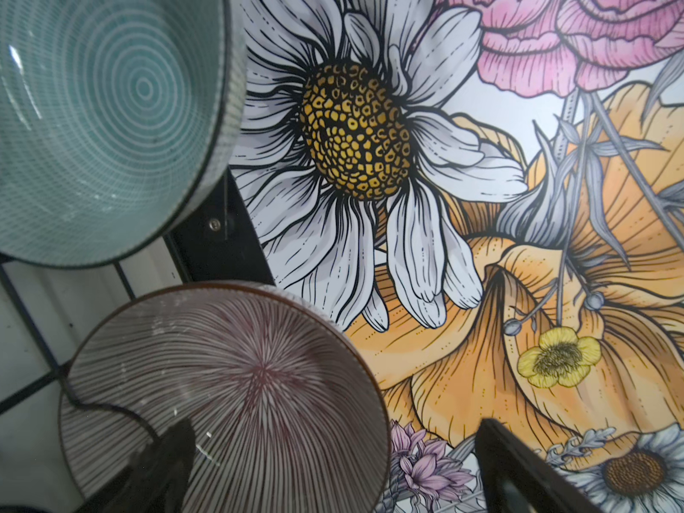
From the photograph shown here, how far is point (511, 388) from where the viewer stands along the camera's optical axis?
26.6 cm

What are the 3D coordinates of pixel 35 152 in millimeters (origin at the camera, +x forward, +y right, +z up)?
(97, -104, 33)

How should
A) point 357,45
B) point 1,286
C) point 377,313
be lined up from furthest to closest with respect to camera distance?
1. point 377,313
2. point 357,45
3. point 1,286

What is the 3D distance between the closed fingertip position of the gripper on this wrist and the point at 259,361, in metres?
0.061

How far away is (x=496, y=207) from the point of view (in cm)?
23.1

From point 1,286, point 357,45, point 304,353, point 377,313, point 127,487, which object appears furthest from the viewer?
point 377,313

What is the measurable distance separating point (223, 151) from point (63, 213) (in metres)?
0.061

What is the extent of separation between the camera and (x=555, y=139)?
21.6 centimetres

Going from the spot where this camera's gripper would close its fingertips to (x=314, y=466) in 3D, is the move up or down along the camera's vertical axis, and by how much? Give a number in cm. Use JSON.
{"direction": "down", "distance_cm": 3.5}

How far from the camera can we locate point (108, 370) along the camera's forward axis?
9.9 cm

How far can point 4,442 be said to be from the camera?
7.4 centimetres

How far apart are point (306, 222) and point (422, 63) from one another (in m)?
0.142

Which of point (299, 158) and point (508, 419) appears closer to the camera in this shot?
point (299, 158)

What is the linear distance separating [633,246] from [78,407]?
346mm

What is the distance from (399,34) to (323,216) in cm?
13.4

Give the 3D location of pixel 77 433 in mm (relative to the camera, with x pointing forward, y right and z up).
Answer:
(90, -88, -55)

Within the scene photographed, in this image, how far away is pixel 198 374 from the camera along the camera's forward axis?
12.5 cm

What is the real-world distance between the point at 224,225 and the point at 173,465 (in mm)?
94

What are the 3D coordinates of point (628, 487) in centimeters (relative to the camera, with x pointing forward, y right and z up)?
(27.6, 28.3, -21.3)

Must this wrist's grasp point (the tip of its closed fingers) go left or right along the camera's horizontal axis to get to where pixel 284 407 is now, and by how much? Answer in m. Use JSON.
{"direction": "left", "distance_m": 0.027}

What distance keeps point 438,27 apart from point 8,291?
26.2cm

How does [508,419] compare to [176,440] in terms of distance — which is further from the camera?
[508,419]

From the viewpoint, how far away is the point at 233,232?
14.4 centimetres

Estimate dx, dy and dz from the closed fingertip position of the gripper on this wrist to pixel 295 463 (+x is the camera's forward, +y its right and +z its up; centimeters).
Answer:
(4.0, -2.0, -3.7)

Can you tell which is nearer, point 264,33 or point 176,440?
point 176,440

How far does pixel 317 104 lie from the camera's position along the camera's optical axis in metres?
0.230

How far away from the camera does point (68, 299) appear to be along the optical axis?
99 mm
